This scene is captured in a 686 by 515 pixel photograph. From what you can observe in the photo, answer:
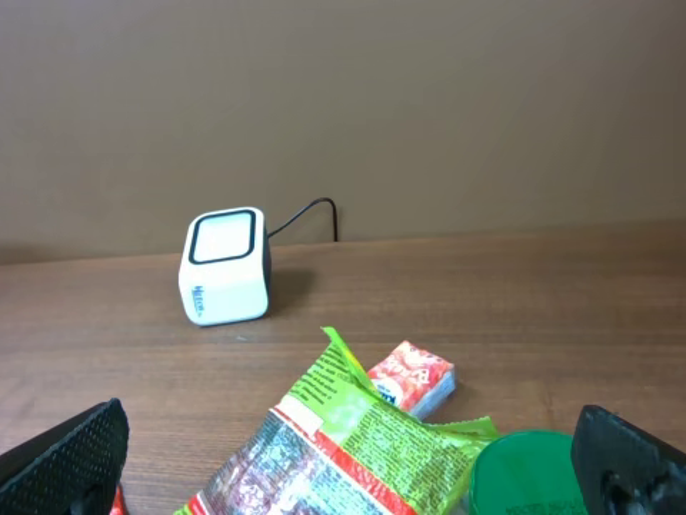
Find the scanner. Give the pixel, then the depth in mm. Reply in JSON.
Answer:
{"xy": [229, 268], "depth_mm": 478}

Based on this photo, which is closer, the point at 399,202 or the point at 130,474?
the point at 130,474

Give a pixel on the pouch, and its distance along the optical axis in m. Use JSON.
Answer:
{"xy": [340, 444], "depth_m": 0.260}

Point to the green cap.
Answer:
(528, 479)

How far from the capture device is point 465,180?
22.99 inches

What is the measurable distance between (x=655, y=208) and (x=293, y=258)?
18.11 inches

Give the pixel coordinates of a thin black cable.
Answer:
(335, 221)

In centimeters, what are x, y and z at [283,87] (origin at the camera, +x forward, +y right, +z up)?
(56.4, -7.2, 20.6)

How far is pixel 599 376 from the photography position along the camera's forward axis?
35.0 cm

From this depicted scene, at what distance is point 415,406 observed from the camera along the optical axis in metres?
0.32

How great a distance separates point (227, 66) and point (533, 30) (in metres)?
0.35

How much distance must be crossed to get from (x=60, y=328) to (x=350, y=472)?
0.45 m

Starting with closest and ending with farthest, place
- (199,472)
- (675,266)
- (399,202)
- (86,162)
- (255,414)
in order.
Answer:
(199,472) → (255,414) → (675,266) → (399,202) → (86,162)

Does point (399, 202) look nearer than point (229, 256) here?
No

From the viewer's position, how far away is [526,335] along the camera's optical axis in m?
0.41

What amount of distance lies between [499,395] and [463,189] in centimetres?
31.0

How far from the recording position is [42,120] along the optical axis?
63.5 centimetres

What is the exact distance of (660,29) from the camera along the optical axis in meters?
0.47

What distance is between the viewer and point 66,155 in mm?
655

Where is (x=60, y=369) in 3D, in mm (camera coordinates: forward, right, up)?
(462, -280, -112)

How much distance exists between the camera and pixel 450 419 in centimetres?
33.5

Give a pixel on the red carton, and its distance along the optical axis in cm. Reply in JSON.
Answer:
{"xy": [412, 379], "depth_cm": 33.5}
